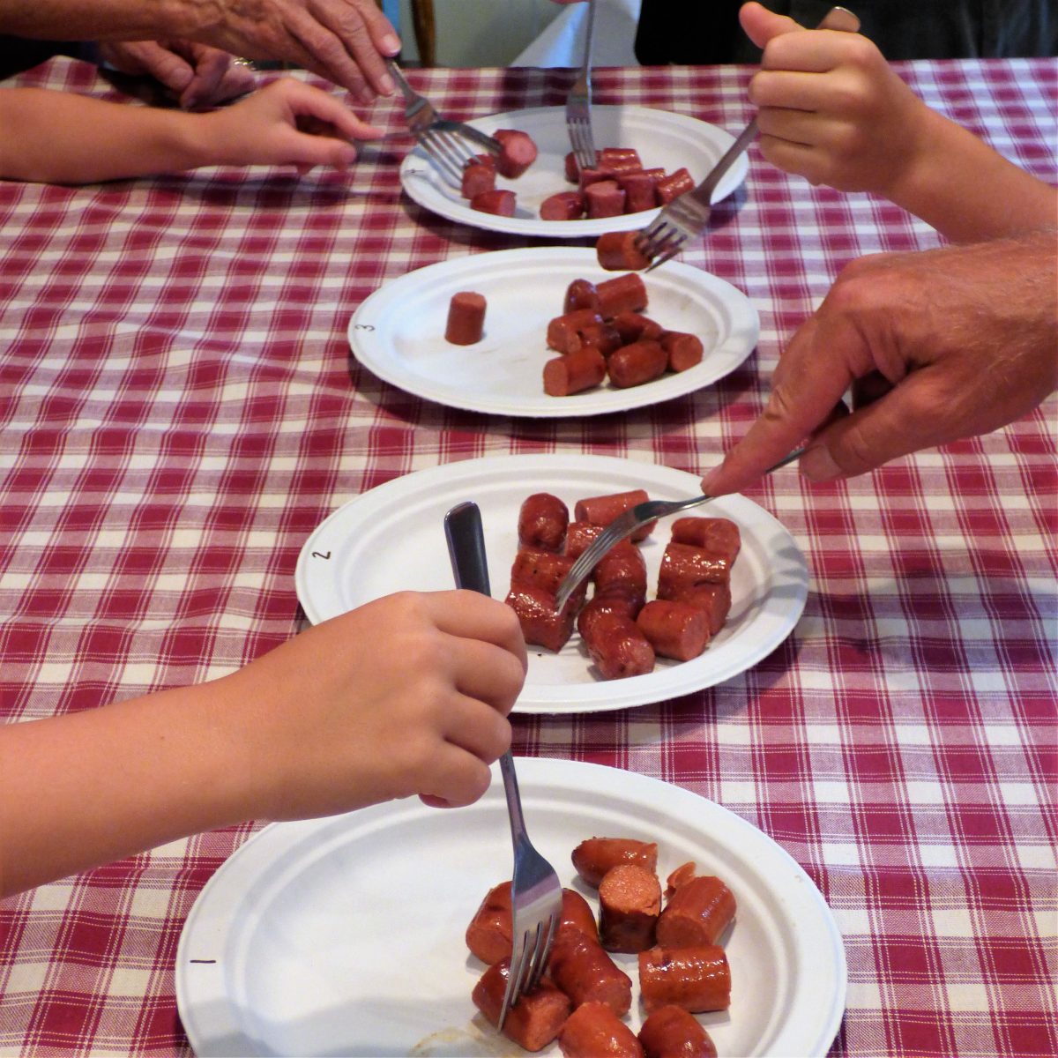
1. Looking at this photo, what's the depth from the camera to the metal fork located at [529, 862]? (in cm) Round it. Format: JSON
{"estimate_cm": 64}
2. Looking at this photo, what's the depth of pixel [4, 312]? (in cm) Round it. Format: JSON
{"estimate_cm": 107}
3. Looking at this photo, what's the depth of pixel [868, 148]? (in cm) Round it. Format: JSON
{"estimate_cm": 96}
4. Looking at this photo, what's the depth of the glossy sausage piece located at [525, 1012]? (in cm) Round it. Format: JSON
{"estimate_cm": 62}
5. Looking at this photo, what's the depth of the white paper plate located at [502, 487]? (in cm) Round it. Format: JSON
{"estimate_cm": 89}
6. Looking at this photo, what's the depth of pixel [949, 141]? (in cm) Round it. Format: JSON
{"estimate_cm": 97}
